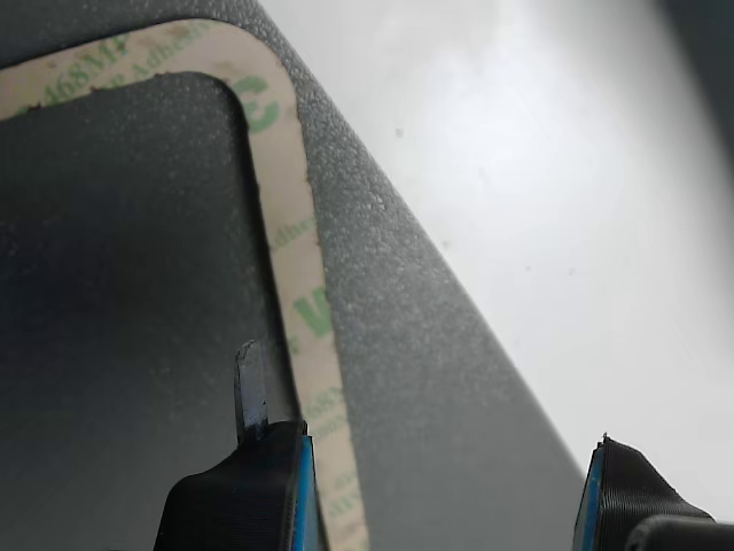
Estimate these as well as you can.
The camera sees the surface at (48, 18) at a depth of 15 centimeters.
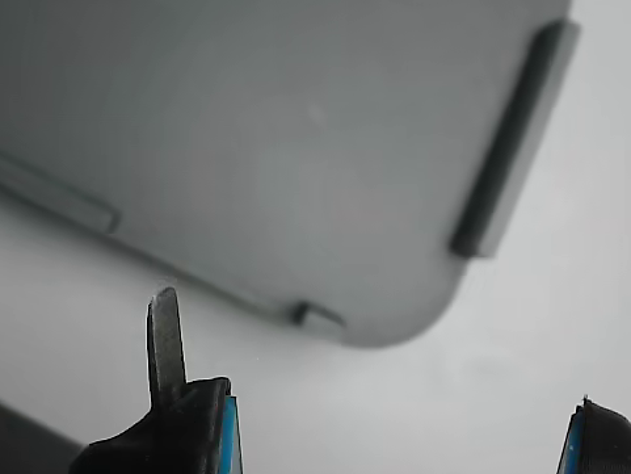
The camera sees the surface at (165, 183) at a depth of 28 centimeters.
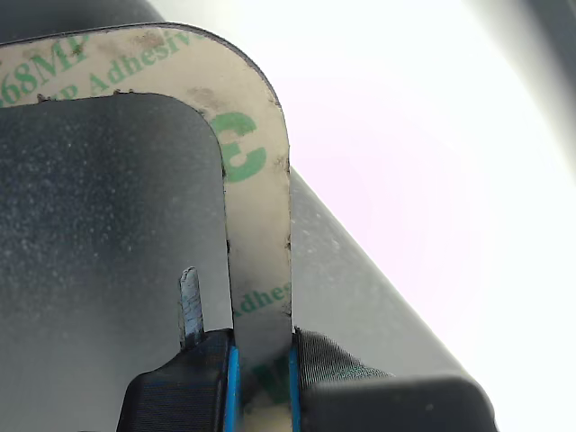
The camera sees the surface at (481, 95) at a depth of 17 centimeters.
